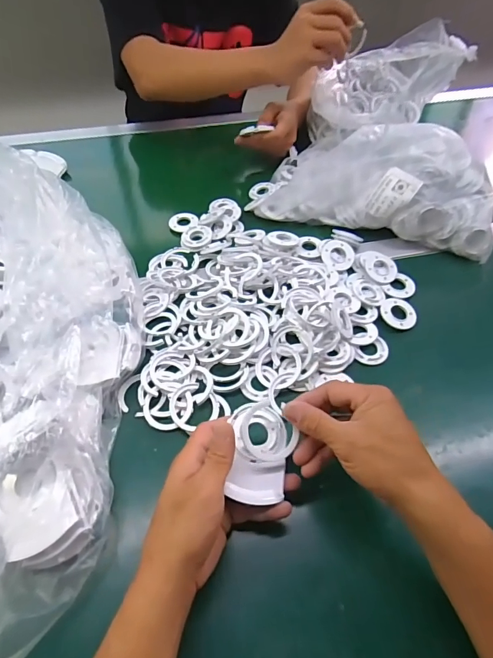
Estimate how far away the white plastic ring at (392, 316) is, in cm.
50.2
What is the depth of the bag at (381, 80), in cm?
66.6
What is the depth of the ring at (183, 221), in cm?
62.3
